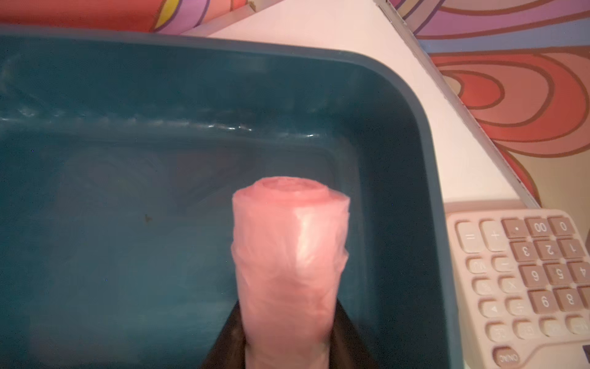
- Say the depth of pixel (71, 312). A rough figure will do. Don't use digits.
- six inches
- So how far is pixel (200, 112) from pixel (116, 255)? A rough figure will do. Don't use digits.
- five inches
- How far away does pixel (200, 112) sit from the point where this was shot? A rough figure will do. Don't use digits.
- seven inches
- Farther one, pixel (146, 152) or pixel (497, 68)?
- pixel (497, 68)
- Is pixel (521, 210) less than 3 inches out from the lens?
- no
